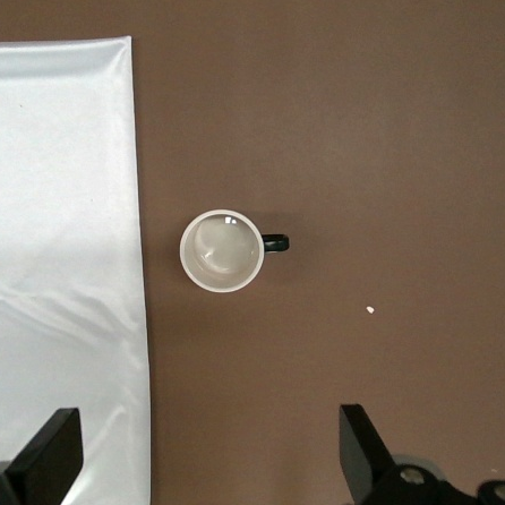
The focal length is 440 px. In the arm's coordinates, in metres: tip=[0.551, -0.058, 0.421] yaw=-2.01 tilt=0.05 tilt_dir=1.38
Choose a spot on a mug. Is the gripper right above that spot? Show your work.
Mug: pixel (223, 248)
Where the gripper would land: (245, 257)
Gap right in the picture ≈ -0.029 m
Gap up in the picture ≈ 0.012 m
Picture right, in the arm's axes = (cos(yaw), sin(yaw)) = (cos(-2.01), sin(-2.01)) = (-0.425, -0.905)
Picture up, in the arm's axes = (-sin(yaw), cos(yaw)) = (0.905, -0.425)
Move = gap right · picture right + gap up · picture up = -0.029 · (-0.425, -0.905) + 0.012 · (0.905, -0.425) = (0.023, 0.021) m
Target = tip + move = (0.551, -0.058) + (0.023, 0.021) = (0.574, -0.037) m
Distance to move = √(0.023² + 0.021²) = 0.031 m
Lined up (within 0.02 m)? 0.031 ≥ 0.02, so no
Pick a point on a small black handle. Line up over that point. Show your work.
Small black handle: pixel (274, 242)
Where the gripper would land: (245, 257)
Gap right in the picture ≈ 0.038 m
Gap up in the picture ≈ 0.023 m
Picture right, in the arm's axes = (cos(yaw), sin(yaw)) = (cos(-2.01), sin(-2.01)) = (-0.425, -0.905)
Picture up, in the arm's axes = (-sin(yaw), cos(yaw)) = (0.905, -0.425)
Move = gap right · picture right + gap up · picture up = 0.038 · (-0.425, -0.905) + 0.023 · (0.905, -0.425) = (0.005, -0.044) m
Target = tip + move = (0.551, -0.058) + (0.005, -0.044) = (0.556, -0.102) m
Distance to move = √(0.005² + (-0.044)²) = 0.044 m
Lined up before the move (within 0.02 m)? 0.044 ≥ 0.02, so no
